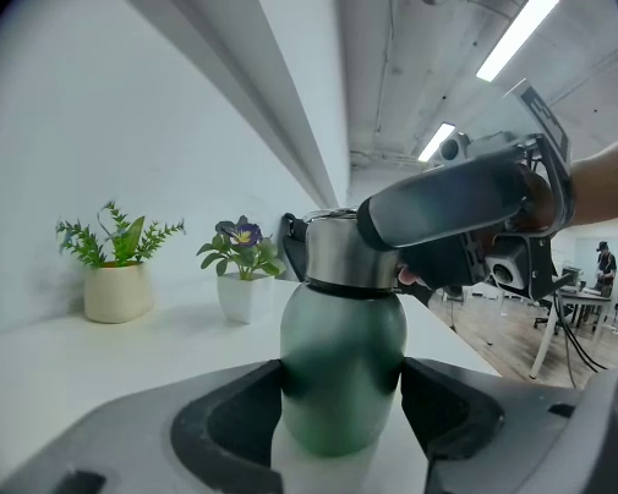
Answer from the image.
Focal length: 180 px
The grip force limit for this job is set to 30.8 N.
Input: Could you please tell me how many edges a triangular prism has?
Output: Nine edges
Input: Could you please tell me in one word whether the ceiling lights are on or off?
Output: On
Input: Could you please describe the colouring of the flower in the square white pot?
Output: The flower is purple with a touch of yellow.
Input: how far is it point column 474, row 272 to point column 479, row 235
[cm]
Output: around 3.4 centimeters
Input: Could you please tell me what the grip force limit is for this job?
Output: The grip force limit is 30.8 N.
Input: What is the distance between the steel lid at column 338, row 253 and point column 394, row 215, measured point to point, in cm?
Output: around 2.6 centimeters
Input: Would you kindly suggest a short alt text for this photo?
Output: Grippers holding a green metal-topped container
